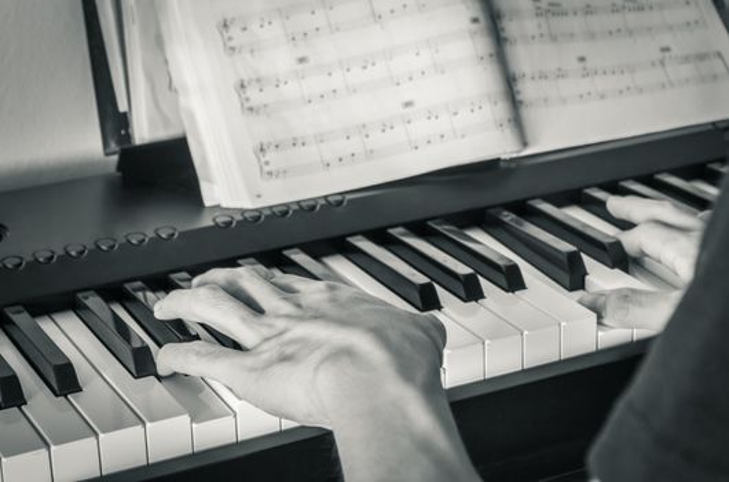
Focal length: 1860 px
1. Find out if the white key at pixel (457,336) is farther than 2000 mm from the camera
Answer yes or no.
No.
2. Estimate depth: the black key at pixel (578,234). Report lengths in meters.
Approx. 1.114 m.
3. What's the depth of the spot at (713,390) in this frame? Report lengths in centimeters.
Approx. 62.8 cm.
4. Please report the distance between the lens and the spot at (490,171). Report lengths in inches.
Approx. 45.4 in.
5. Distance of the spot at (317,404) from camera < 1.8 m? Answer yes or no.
Yes.
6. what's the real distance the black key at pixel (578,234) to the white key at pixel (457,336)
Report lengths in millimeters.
Approx. 159 mm.
